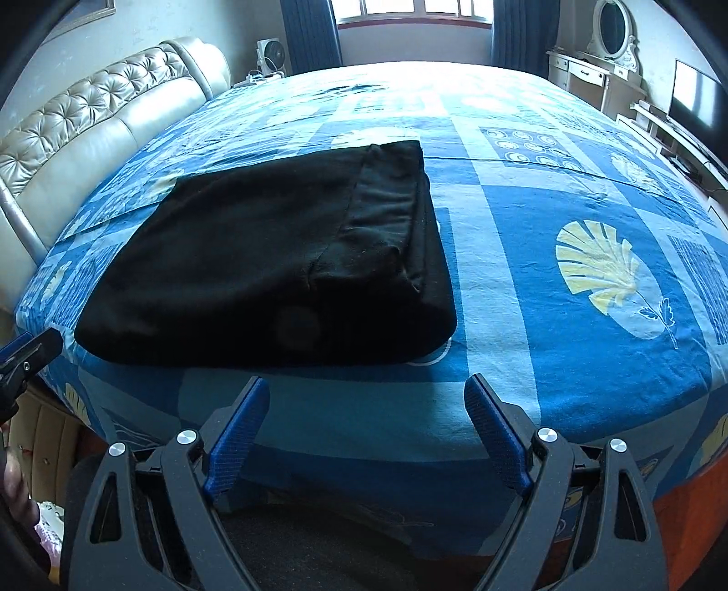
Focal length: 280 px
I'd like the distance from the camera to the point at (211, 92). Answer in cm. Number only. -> 111.9
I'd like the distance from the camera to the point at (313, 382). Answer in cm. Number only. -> 13.2
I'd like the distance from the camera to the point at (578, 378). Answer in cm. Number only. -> 10.9
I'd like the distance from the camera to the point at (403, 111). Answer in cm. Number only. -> 37.9
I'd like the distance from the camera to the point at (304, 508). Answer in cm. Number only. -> 10.2
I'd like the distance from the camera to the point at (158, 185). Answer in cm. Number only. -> 36.7
